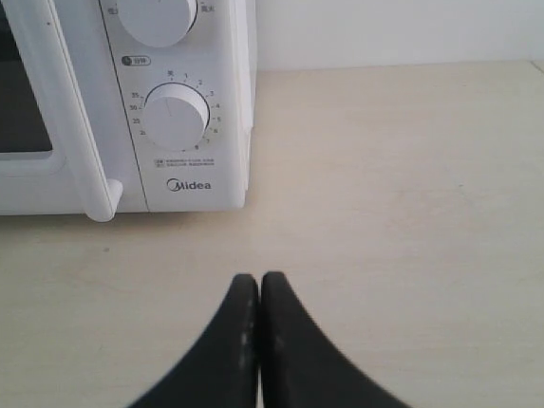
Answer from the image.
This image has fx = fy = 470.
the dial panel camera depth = 36 centimeters
